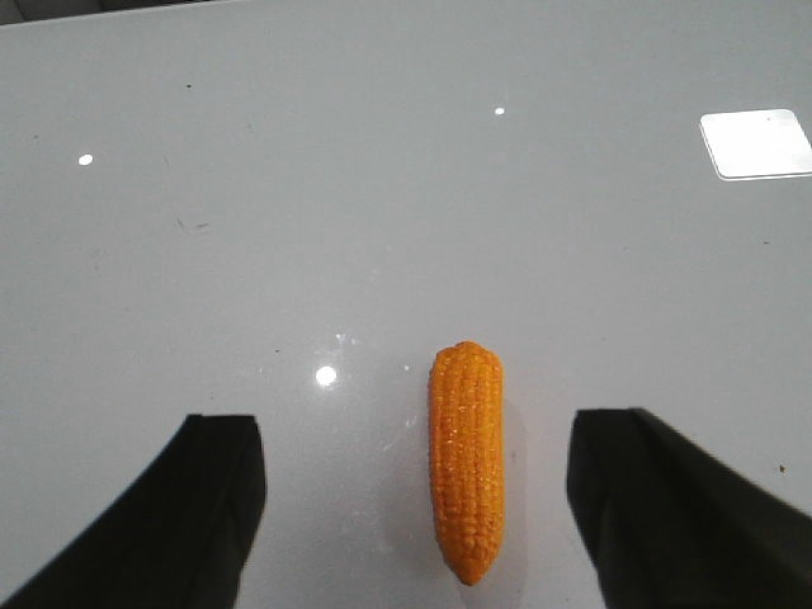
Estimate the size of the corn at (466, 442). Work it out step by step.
Physical size ≈ 13.6 cm
Edge pixels: (464, 341), (469, 584)
Size in the image = √((469 - 464)² + (584 - 341)²) = 243 px
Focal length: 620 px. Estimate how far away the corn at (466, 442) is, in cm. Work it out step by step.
Distance = focal length × physical size / size in the image = 620 × 13.6 / 243 = 34.7 cm
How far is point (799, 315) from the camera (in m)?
0.419
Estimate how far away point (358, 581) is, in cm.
35.3
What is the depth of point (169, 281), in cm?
50.9
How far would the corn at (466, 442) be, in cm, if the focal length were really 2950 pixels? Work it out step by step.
Distance = focal length × physical size / size in the image = 2950 × 13.6 / 243 = 165.1 cm
